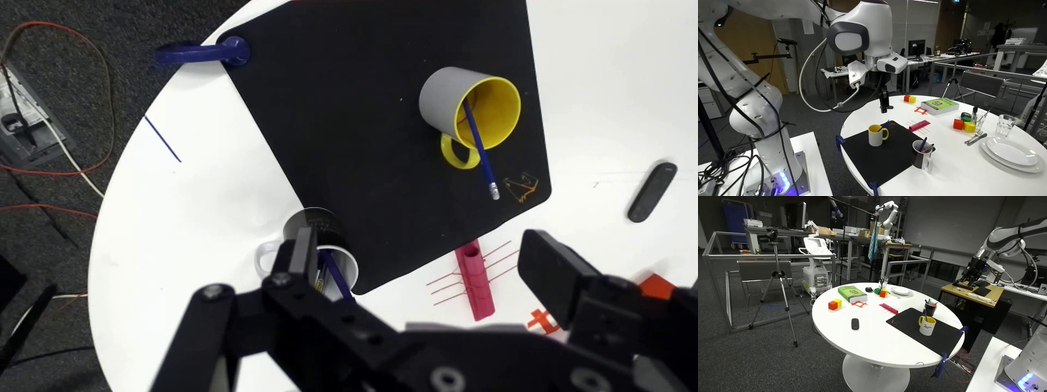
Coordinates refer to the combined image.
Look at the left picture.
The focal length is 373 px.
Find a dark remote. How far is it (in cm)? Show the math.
Location: (652, 191)
Edges: (633, 221), (670, 162)
Size in pixels = √((670 − 633)² + (221 − 162)²) = 70 px
Physical size ≈ 11.5 cm
Distance from the camera = focal length × physical size ÷ size in pixels = 373 × 11.5 ÷ 70 = 61.3 cm
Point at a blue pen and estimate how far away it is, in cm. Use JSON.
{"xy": [479, 142], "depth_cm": 42.7}
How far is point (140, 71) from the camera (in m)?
1.032
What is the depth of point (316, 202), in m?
0.518
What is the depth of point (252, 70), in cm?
42.6
